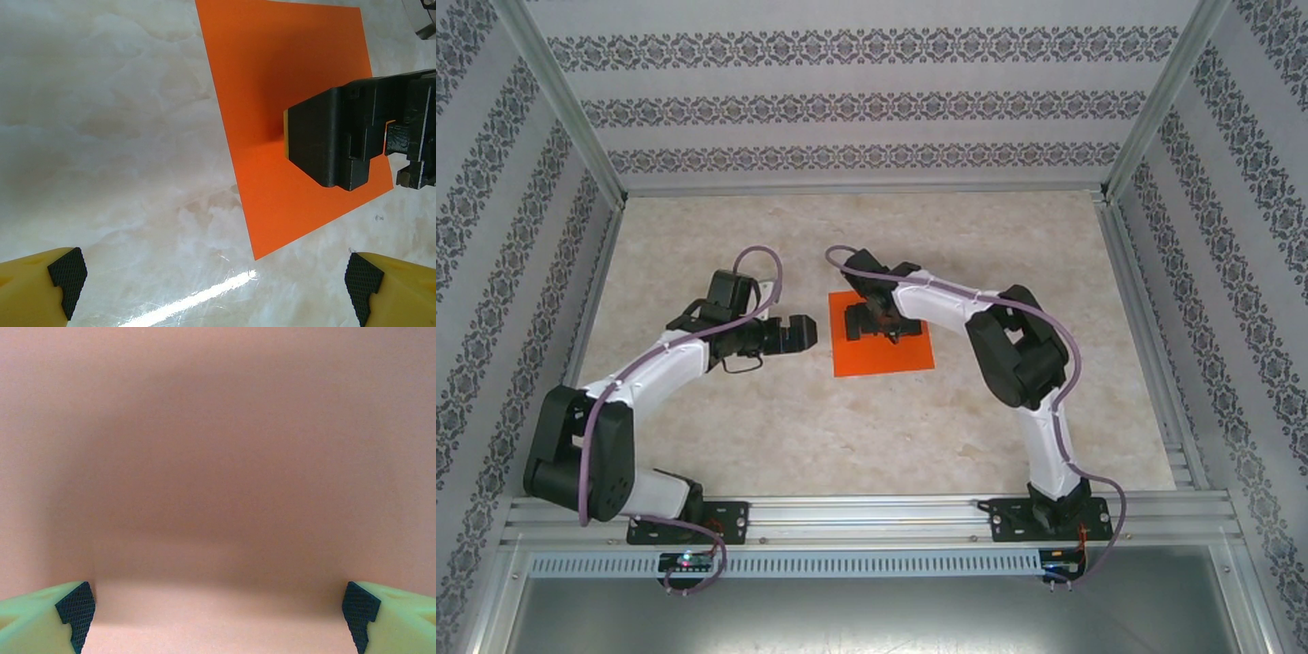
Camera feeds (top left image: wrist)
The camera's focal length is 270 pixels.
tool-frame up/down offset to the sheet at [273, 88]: 1.3 inches up
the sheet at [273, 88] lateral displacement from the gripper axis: 1.8 inches to the right
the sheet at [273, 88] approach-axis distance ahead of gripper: 6.1 inches
